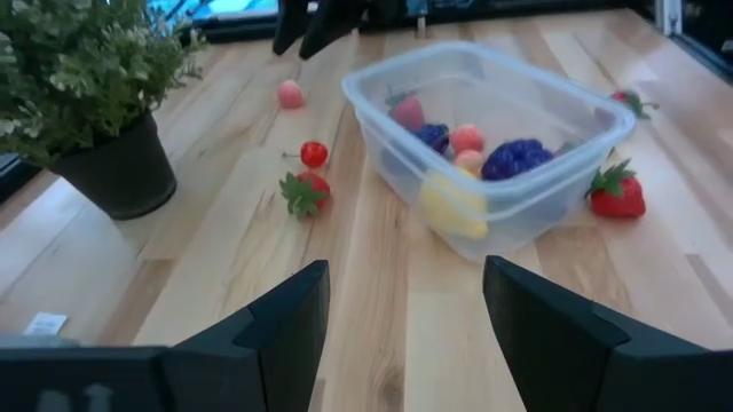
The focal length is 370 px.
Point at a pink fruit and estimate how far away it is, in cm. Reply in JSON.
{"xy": [466, 137], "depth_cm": 31.1}
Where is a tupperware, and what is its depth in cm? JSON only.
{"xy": [477, 87], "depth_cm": 31.2}
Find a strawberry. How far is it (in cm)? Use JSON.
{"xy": [616, 195], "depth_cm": 25.1}
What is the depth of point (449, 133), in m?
0.33
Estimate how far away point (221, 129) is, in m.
0.42
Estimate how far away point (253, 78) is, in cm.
51.8
